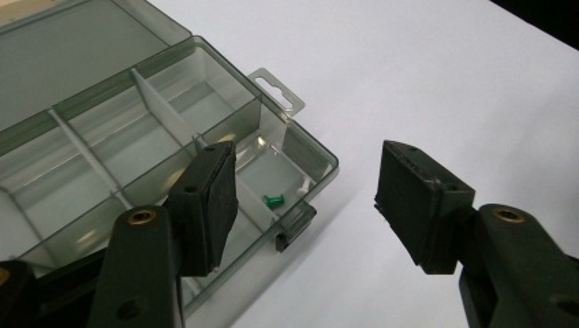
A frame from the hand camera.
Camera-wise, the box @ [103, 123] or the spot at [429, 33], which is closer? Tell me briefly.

The box @ [103, 123].

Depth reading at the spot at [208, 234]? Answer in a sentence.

Its depth is about 7.7cm.

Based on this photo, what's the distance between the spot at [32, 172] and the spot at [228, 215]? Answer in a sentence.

It's about 15.8cm.

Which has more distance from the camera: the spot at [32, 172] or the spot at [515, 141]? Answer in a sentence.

The spot at [515, 141], it's more distant.

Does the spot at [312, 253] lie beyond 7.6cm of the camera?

Yes

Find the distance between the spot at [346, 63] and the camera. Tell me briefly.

Close to 26.0cm.

